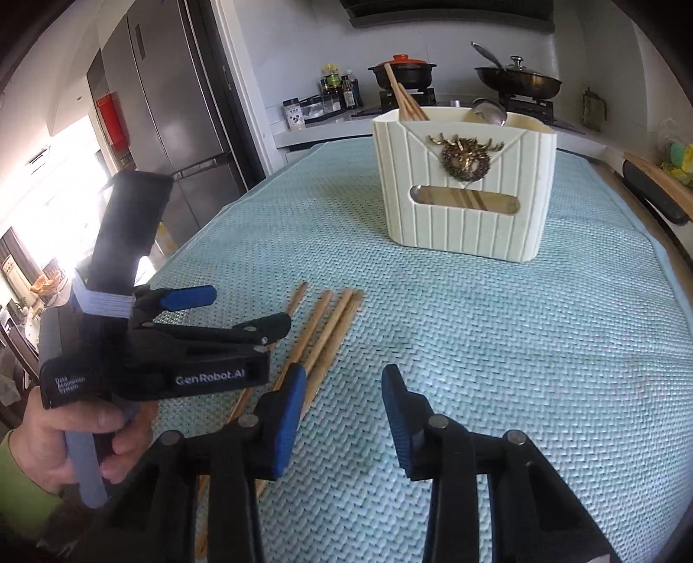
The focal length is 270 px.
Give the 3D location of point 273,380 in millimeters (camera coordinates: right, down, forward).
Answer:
(-49, 58, 181)

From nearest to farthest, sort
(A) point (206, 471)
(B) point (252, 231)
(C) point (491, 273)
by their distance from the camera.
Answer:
(A) point (206, 471) < (C) point (491, 273) < (B) point (252, 231)

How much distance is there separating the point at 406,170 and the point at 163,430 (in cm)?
29.3

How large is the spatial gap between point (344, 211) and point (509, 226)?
212mm

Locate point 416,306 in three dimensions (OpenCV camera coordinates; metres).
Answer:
(0.057, 0.005, 0.200)

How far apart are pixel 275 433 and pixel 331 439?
78 mm

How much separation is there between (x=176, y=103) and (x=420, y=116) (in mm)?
1028

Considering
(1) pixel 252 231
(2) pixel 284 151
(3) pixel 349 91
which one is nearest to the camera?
(1) pixel 252 231

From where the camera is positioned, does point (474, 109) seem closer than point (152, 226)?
No

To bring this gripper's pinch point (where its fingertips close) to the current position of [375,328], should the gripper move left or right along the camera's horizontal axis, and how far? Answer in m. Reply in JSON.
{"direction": "right", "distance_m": 0.023}

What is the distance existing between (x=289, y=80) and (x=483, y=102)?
87.8cm

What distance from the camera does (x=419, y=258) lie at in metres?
0.241

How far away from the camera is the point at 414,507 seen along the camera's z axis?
0.339 feet

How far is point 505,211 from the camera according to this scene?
0.592ft

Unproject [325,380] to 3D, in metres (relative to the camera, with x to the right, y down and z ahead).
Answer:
(-0.011, 0.054, 0.173)

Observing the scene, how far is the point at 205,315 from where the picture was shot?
0.250 m

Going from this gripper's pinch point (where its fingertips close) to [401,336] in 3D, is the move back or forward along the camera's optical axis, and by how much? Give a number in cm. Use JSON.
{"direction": "forward", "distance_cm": 5.5}

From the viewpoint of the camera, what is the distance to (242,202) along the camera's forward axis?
46.0cm

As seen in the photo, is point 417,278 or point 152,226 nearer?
point 152,226

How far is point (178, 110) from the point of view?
0.699 metres

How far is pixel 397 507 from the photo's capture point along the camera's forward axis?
106 mm

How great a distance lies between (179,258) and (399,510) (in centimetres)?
42.9

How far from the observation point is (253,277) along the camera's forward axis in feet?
0.908

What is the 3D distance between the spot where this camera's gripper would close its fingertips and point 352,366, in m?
0.048

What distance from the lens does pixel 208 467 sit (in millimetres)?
64

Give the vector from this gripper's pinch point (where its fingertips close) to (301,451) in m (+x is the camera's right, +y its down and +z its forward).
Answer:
(-0.025, 0.054, 0.010)

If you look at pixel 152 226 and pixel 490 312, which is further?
pixel 490 312
